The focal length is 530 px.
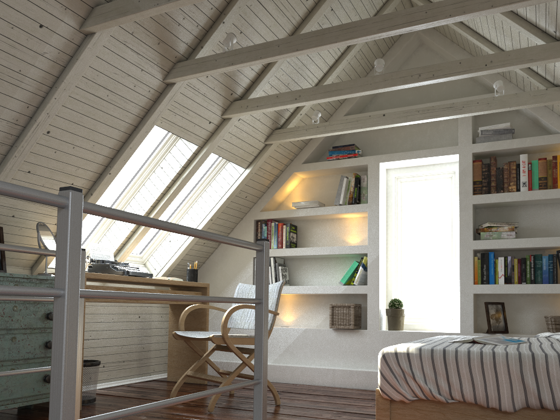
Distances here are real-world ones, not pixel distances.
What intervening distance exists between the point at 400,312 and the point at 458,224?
814 millimetres

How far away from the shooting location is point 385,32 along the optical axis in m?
2.56

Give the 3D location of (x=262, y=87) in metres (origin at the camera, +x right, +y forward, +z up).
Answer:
(-0.12, 3.64, 0.80)

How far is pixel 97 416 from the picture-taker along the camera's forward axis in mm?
1021

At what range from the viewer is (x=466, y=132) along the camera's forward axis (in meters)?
4.02

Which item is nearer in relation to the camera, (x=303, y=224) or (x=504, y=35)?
(x=504, y=35)

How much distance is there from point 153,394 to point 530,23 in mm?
3192

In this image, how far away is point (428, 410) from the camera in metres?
2.08

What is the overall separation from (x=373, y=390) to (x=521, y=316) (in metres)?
1.21

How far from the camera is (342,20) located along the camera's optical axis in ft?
12.4

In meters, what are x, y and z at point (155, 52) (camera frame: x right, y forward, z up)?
(-0.66, 2.95, 0.83)

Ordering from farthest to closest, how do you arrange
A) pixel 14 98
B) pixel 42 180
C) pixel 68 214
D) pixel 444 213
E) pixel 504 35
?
pixel 444 213 → pixel 504 35 → pixel 42 180 → pixel 14 98 → pixel 68 214

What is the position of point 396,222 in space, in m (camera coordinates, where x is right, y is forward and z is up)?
(0.97, 4.42, -0.11)

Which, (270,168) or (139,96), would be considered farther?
(270,168)

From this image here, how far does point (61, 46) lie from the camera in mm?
2582

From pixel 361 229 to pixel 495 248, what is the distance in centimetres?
110

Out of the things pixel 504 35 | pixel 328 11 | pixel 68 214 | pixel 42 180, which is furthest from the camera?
pixel 328 11

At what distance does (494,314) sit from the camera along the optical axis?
3.68 metres

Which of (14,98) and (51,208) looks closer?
(14,98)

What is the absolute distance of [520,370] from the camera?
6.25 feet

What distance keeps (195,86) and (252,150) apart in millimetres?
931

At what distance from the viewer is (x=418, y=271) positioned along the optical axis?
14.3 feet

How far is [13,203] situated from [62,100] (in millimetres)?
708
